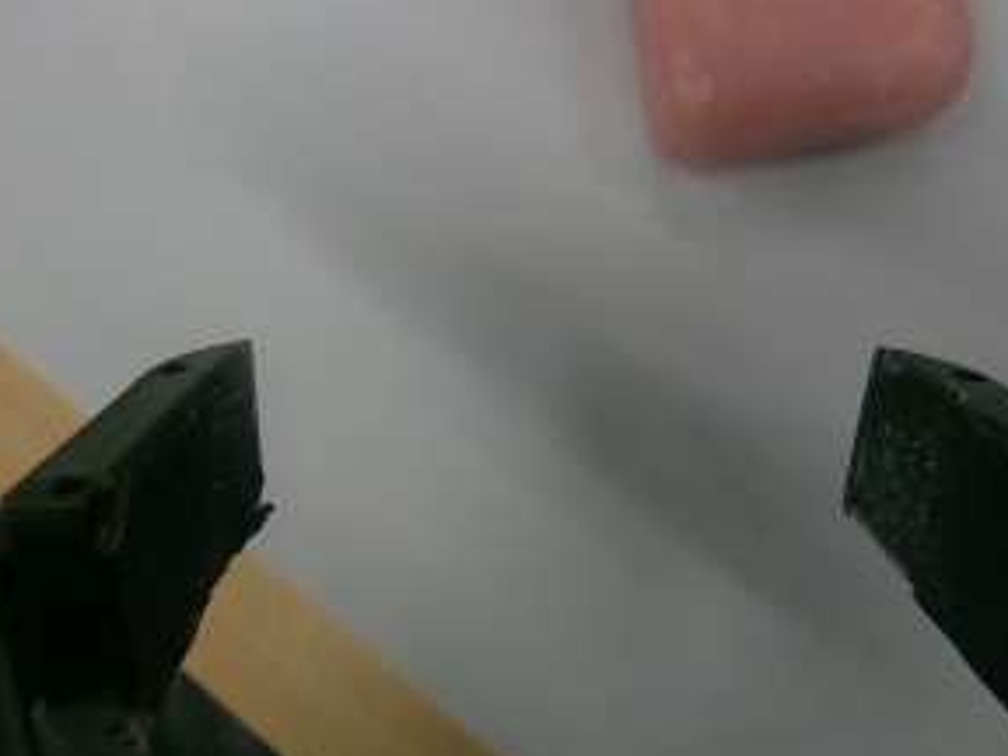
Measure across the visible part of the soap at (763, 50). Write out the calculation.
Actual size: about 5.4 cm
Edge pixels: (638, 50), (971, 50)
Size in pixels = 971 - 638 = 333 px
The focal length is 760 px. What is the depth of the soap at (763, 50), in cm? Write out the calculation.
Depth = focal length * actual size / size in pixels = 760 * 5.4 / 333 = 12.3 cm
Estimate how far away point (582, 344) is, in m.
0.164
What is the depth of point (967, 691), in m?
0.153
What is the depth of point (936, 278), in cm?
15.2
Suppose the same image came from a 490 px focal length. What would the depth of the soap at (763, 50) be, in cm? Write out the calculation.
Depth = focal length * actual size / size in pixels = 490 * 5.4 / 333 = 7.9 cm
